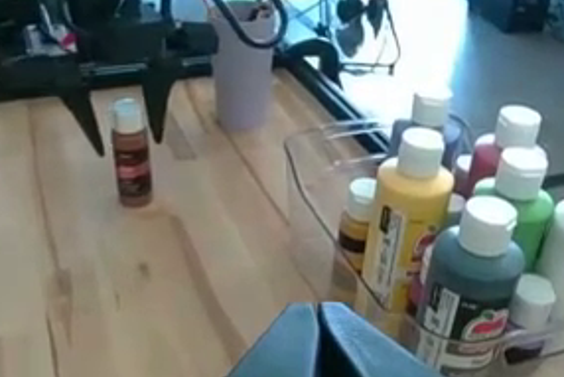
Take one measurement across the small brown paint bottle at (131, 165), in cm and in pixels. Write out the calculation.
Real size ≈ 10.3 cm
Opposite edges: (127, 97), (134, 206)
Size in the image = √((134 − 127)² + (206 − 97)²) = 109 px
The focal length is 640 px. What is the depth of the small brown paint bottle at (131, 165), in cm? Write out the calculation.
Depth = focal length × real size / size in the image = 640 × 10.3 / 109 = 60.5 cm
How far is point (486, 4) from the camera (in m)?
3.513
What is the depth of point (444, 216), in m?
0.416
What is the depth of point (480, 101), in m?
2.745
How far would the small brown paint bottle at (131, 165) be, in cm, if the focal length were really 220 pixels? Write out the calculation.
Depth = focal length × real size / size in the image = 220 × 10.3 / 109 = 20.8 cm
